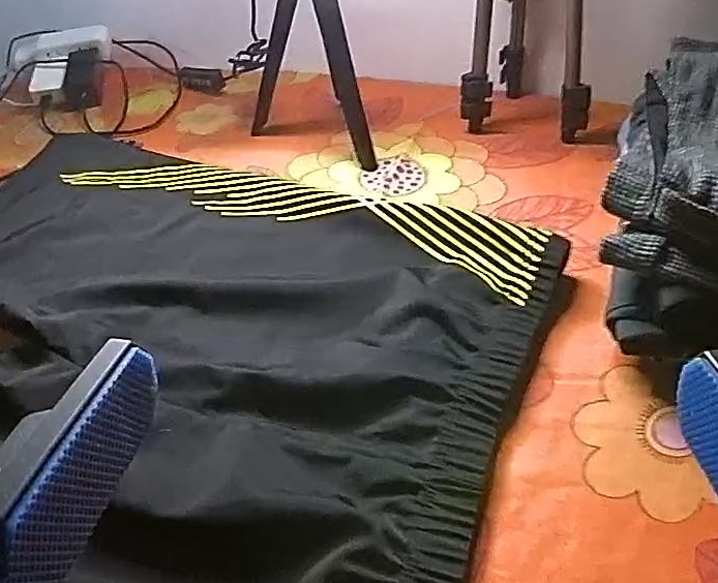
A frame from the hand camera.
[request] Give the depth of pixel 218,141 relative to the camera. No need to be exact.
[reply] 55cm.
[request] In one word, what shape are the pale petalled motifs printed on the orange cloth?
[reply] Flower
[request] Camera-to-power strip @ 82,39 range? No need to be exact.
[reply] 64cm.
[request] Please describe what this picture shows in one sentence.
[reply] A black garment with yellow stripes and a gathered elastic edge lies on an orange floral cloth between two blue-padded gripper fingers, with dark folded fabric, tripod-like legs and a power strip with cables around it.
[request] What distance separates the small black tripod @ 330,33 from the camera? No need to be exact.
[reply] 45cm.
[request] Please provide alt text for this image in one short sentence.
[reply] A black garment with yellow stripes is spread on an orange floral cloth in front of a robotic gripper.
